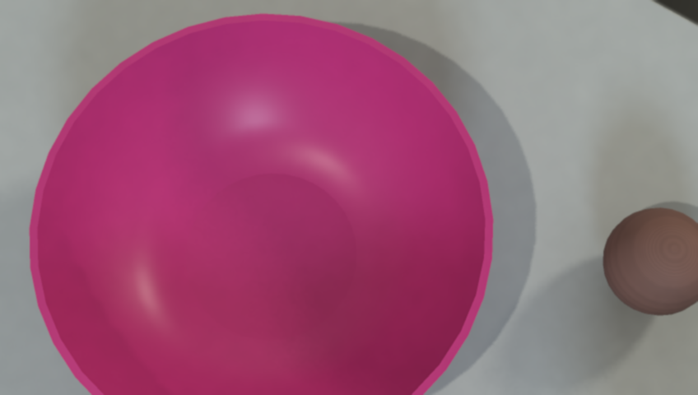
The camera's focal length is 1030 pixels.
depth at pixel 148,282 (millimetres)	418
measured depth of pixel 256,301 (millimetres)	421
farthest of the ball @ 653,261 and pixel 602,92	pixel 602,92
viewer distance to the bowl @ 261,219 (millimetres)	431
range pixel 256,301 to the ball @ 653,261 (millimetres)	158
